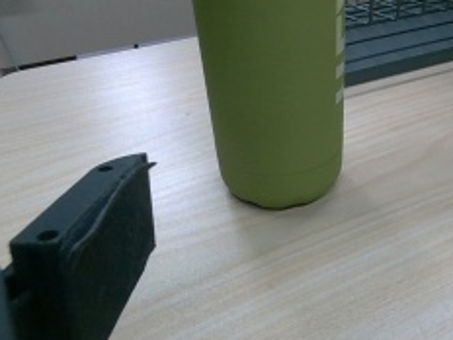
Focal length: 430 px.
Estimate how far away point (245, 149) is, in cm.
21.3
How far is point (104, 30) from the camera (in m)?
1.530
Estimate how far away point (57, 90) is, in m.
0.401
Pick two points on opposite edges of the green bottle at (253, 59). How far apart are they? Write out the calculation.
Physical size ~ 6.6 cm
Endpoints: (202, 59), (342, 59)
Size in the image = 342 - 202 = 140 px
